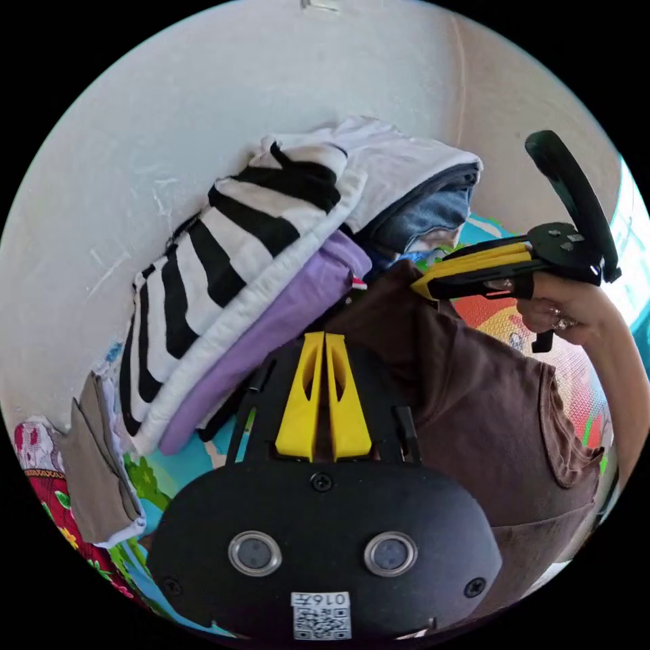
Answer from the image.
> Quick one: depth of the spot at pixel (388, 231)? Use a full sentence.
From the lens, the spot at pixel (388, 231) is about 26 centimeters away.
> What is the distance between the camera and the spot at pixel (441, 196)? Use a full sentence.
In camera coordinates, the spot at pixel (441, 196) has a depth of 27 centimeters.
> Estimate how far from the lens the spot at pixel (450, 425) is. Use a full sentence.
The z-distance from the camera to the spot at pixel (450, 425) is 20 centimeters.
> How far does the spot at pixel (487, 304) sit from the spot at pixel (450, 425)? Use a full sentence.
Going straight from the spot at pixel (450, 425) to the spot at pixel (487, 304) covers 27 centimeters.
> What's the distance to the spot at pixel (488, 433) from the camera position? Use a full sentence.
The range from the camera to the spot at pixel (488, 433) is 19 centimeters.
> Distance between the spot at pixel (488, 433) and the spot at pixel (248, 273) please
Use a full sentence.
Measured in 3D, the distance from the spot at pixel (488, 433) to the spot at pixel (248, 273) is 38 centimeters.
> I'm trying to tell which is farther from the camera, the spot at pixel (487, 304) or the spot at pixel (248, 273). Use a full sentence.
Of the spot at pixel (487, 304) and the spot at pixel (248, 273), the more distant from the viewpoint is the spot at pixel (487, 304).
